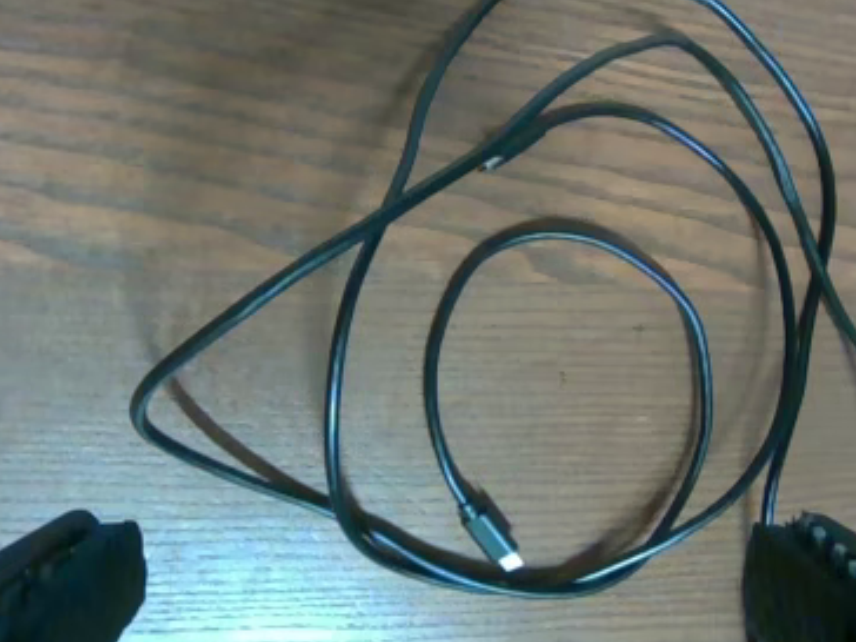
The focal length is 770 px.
**Question:** Guess how far the small plug at <483, 520> is from the lens. (Unit: m)
**Answer:** roughly 0.278 m

**Question:** Which way is the small plug at <483, 520>, left or right of the gripper jaws?
**Answer:** right

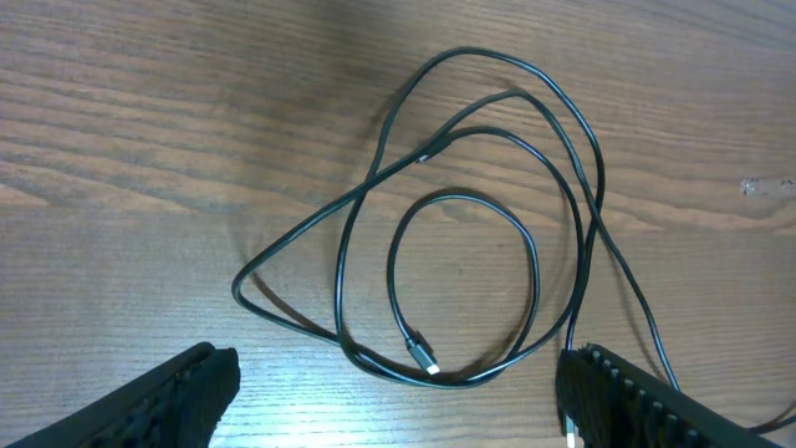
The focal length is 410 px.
**Question:** Guess how far the small plug at <418, 347> is from the lens. (Unit: m)
**Answer:** roughly 0.278 m

**Question:** Which way is the small plug at <418, 347>, left or right of the gripper jaws?
**Answer:** right

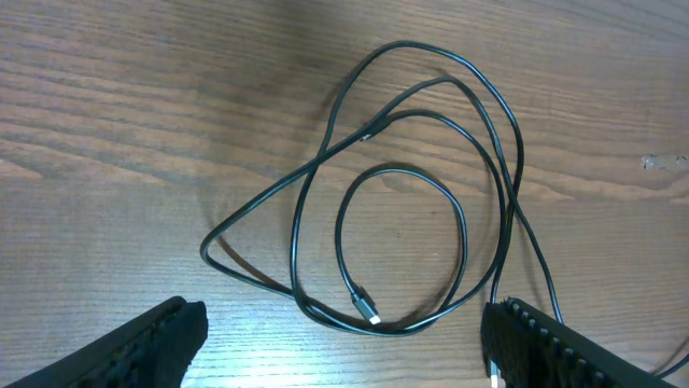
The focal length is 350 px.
**Question:** Guess how far the small plug at <362, 301> is from the lens. (Unit: m)
**Answer:** roughly 0.277 m

**Question:** Which way is the small plug at <362, 301>, left or right of the gripper jaws?
**Answer:** right

